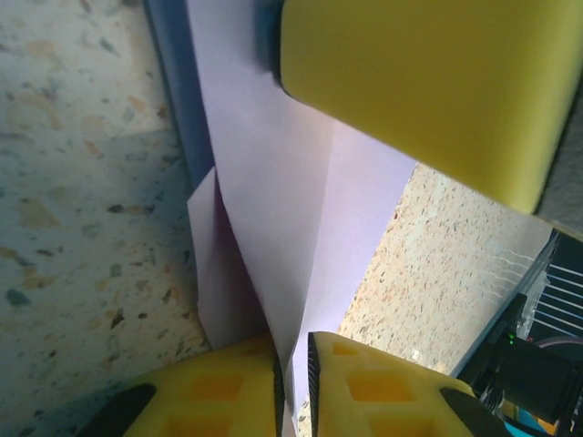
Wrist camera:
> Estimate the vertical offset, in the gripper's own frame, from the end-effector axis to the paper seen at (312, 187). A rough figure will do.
up by 4 centimeters
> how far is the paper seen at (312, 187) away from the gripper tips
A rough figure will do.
4 centimeters
